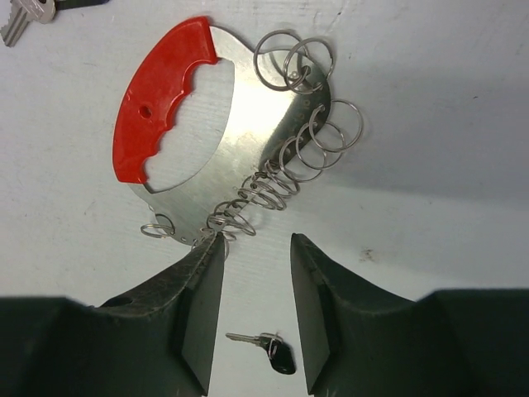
In pixel coordinates, is x of the silver key at pixel (17, 22) minus x of the black-tagged key at pixel (279, 355) negative or positive?
negative

In image coordinates where y increases downward, which object has the smaller y value: the black-tagged key at pixel (279, 355) or the silver key at pixel (17, 22)?
the silver key

Would it be wrong to deny that the black-tagged key at pixel (279, 355) is to the right of the silver key at pixel (17, 22), from the camera's perspective?
yes

